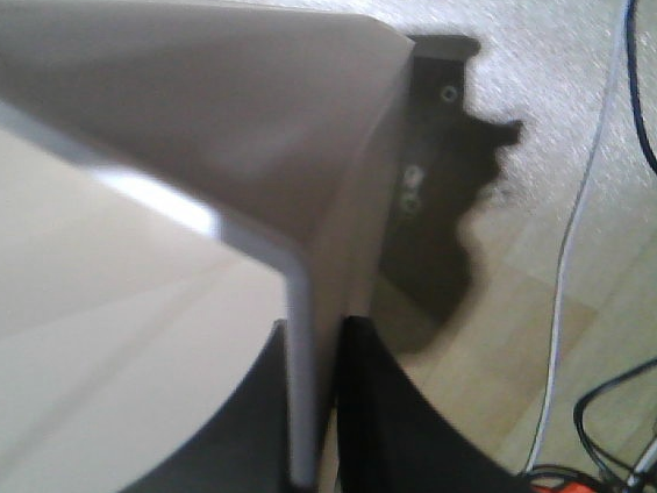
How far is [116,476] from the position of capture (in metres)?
0.260

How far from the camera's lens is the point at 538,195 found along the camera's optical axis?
25.15 inches

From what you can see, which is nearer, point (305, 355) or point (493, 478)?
point (493, 478)

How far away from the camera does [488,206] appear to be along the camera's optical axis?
656 mm

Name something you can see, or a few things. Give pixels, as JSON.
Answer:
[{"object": "cables", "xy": [586, 179]}]

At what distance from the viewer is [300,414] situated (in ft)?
0.272

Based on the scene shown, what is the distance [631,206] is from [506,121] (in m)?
0.158

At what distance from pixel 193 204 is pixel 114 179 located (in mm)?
14

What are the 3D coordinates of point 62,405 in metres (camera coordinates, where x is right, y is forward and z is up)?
(-0.126, 0.278, -0.075)

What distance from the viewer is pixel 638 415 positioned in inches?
27.31

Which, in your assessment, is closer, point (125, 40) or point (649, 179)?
point (125, 40)

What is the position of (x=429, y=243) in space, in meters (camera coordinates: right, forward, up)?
(0.119, 0.681, 0.004)

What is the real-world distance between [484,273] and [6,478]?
53.7 cm

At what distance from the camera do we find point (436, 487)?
0.215ft

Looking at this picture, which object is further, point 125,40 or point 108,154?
point 125,40

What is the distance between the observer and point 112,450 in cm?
26.9

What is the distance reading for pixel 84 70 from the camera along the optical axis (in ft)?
0.410

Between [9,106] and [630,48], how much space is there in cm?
61.5
